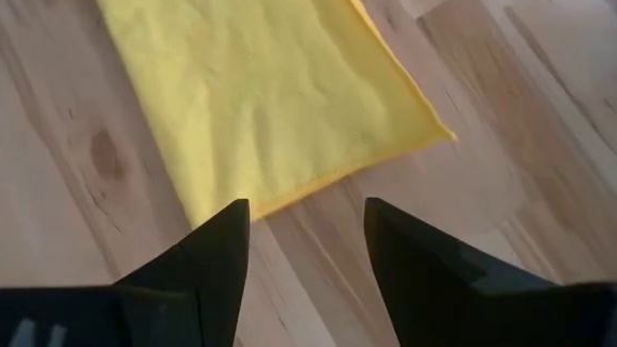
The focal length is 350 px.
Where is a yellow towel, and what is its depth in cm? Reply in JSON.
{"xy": [282, 99], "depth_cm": 20.3}
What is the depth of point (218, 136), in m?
0.204
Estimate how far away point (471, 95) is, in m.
0.194
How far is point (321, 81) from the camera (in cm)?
20.2
